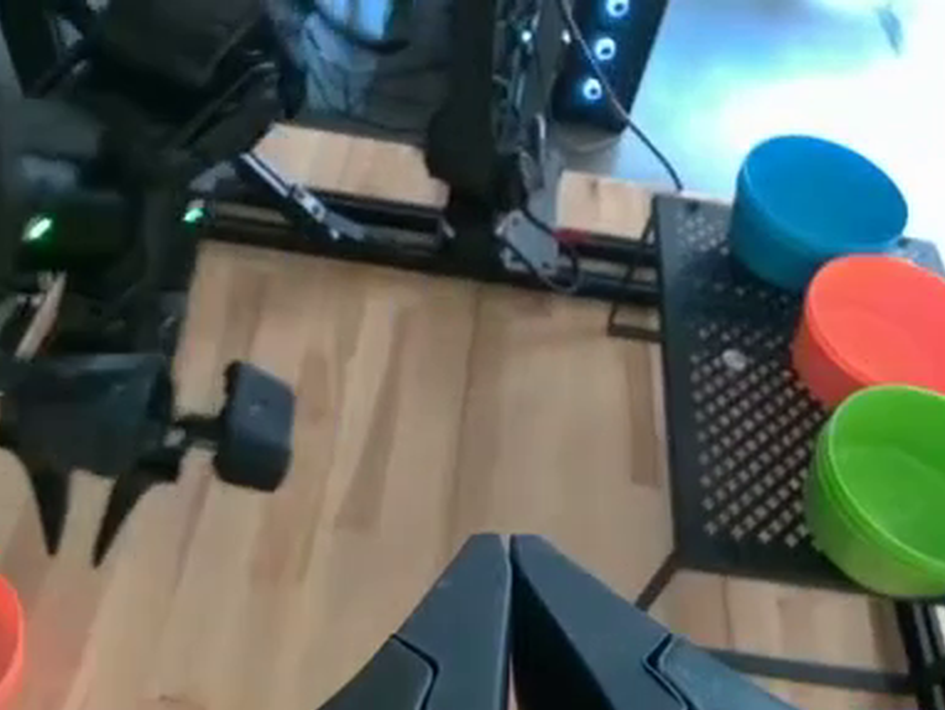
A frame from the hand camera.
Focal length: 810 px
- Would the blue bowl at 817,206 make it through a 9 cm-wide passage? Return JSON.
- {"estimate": false}
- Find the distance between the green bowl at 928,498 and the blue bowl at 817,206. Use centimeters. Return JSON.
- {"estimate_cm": 24.2}
